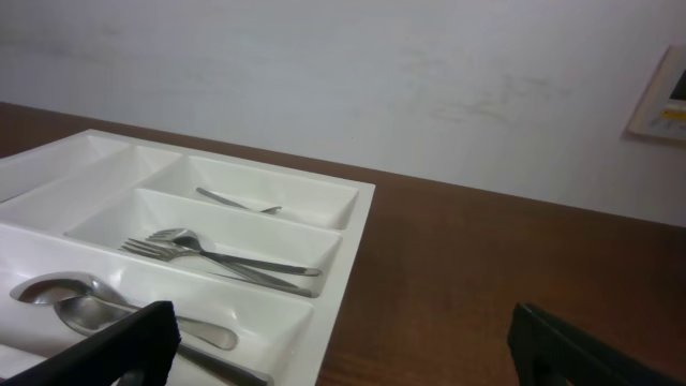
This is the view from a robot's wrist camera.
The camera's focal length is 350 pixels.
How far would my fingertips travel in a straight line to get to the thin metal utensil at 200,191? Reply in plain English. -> Straight-line range from the fingertips to the thin metal utensil at 200,191: 17.2 inches.
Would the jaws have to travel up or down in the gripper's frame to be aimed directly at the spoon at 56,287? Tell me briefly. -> The gripper should go down.
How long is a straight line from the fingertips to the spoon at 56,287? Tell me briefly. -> The spoon at 56,287 sits 12.0 inches from the gripper's fingertips.
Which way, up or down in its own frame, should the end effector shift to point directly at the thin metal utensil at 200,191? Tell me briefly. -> The gripper should go down.
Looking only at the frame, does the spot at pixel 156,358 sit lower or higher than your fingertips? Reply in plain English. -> In the frame, the spot at pixel 156,358 appears lower than the fingertips.
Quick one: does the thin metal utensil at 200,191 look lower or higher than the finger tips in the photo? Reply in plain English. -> In the photo, the thin metal utensil at 200,191 appears higher than the finger tips.
